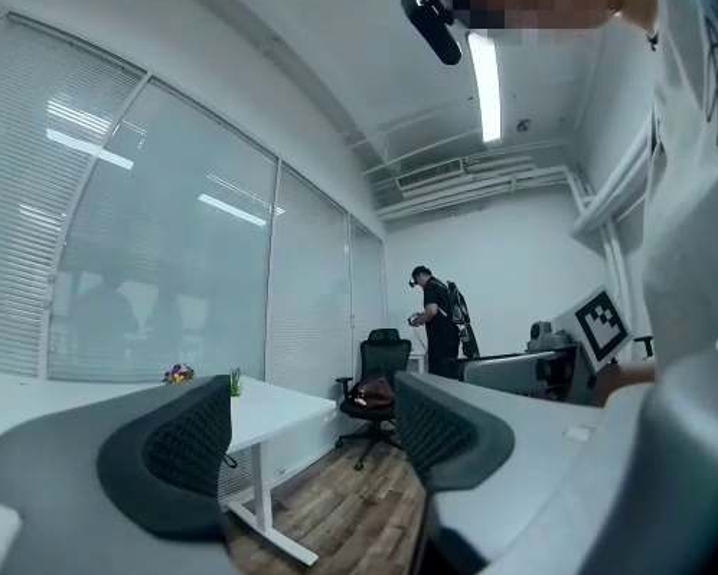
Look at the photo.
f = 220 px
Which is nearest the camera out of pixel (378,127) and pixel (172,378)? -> pixel (172,378)
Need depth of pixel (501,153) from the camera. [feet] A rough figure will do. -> 8
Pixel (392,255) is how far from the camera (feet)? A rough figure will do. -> 11
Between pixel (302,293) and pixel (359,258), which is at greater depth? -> pixel (359,258)
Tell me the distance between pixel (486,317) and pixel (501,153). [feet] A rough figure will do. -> 7
